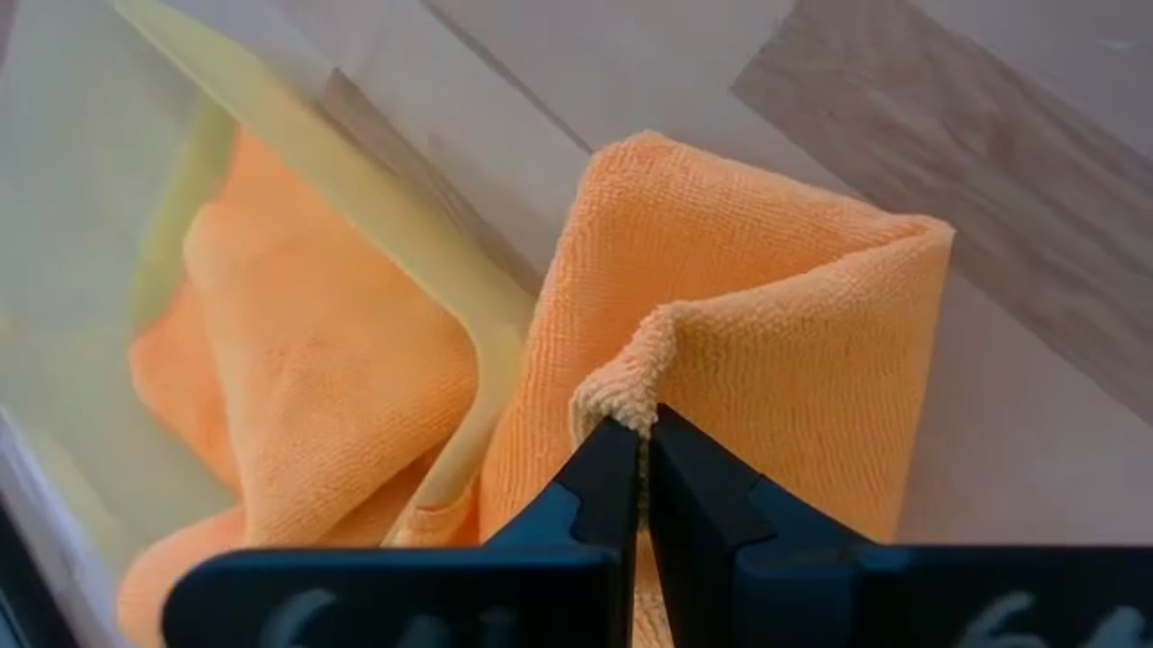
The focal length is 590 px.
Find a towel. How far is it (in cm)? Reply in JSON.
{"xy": [717, 324], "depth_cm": 11.6}
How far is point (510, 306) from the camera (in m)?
0.192
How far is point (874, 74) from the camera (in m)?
0.164
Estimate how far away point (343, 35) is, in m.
0.245
